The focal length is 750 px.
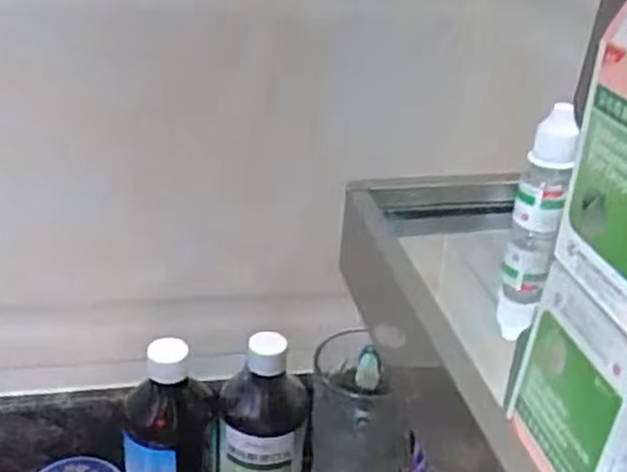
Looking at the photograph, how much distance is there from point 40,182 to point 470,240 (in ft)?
0.974

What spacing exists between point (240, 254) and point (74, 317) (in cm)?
12.3

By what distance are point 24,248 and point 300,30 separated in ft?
0.777

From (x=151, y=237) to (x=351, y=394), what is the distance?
17.1 centimetres

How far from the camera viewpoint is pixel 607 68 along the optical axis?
0.897 ft

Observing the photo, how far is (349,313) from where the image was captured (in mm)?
552

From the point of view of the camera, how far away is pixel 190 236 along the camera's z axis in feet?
1.696

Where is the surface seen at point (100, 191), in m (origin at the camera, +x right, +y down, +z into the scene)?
(-0.138, -0.029, 0.484)

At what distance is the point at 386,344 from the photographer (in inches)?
20.22

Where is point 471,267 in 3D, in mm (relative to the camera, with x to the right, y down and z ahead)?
(119, 24, 565)

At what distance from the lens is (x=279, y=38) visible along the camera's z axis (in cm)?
52.7

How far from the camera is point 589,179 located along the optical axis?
284 millimetres

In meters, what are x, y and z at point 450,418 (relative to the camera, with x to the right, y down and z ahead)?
(0.099, 0.132, 0.540)

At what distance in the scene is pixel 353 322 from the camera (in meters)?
0.554

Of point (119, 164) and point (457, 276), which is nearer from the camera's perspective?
point (119, 164)

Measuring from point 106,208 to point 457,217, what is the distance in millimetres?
246

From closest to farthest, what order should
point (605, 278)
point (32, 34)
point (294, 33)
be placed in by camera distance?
point (605, 278)
point (32, 34)
point (294, 33)

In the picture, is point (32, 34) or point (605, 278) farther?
point (32, 34)

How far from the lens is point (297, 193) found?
0.516 meters

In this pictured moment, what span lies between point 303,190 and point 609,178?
10.49 inches

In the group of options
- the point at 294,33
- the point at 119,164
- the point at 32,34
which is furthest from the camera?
the point at 294,33

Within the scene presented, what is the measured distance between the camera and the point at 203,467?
0.526 m

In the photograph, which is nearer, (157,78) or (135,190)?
(157,78)
